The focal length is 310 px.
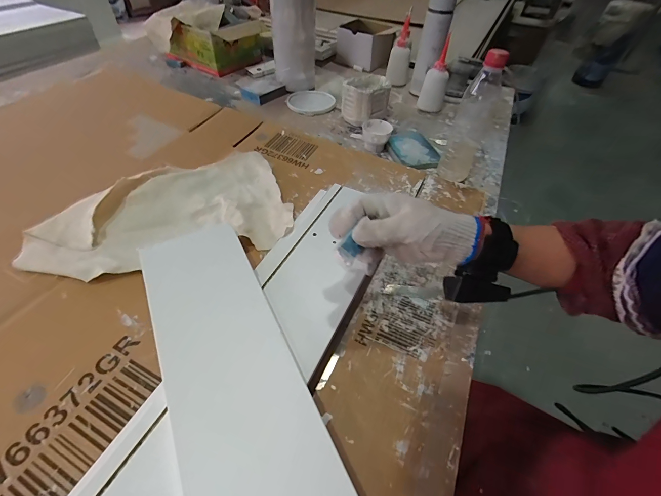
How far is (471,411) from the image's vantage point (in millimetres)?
416

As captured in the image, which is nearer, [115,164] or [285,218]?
[285,218]

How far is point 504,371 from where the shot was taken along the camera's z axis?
119.3 cm

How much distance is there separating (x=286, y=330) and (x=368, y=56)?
3.151 ft

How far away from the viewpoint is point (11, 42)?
1.269 m

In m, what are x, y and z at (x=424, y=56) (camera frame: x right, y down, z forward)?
(0.242, -0.493, 0.808)

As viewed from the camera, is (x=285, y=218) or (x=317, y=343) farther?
(x=285, y=218)

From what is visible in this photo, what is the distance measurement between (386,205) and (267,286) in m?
0.174

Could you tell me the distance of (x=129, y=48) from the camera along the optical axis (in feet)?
3.224

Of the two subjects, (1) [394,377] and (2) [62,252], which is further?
(2) [62,252]

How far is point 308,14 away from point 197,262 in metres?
0.680

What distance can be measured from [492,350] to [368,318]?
1.024 m

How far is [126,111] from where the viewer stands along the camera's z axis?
0.677 m

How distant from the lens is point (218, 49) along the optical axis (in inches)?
33.89

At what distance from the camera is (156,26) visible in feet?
2.774

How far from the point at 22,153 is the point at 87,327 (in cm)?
39.2

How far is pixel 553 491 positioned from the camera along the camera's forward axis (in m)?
0.289

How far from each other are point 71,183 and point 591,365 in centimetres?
156.2

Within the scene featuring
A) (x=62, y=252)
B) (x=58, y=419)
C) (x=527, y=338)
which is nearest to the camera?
(x=58, y=419)

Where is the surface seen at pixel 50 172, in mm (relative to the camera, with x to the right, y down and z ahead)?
(-502, -135, 562)

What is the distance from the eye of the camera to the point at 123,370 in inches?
13.78

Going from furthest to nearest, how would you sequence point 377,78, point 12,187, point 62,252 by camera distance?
point 377,78, point 12,187, point 62,252

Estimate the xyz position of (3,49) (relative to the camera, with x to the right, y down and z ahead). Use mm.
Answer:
(-1327, -807, 1272)
